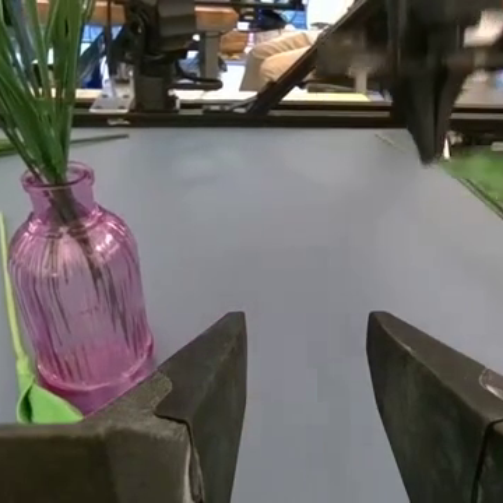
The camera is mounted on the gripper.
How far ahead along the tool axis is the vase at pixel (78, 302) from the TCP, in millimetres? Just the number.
93
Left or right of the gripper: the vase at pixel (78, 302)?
left
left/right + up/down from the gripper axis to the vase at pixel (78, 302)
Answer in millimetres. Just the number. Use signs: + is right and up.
-97, -37
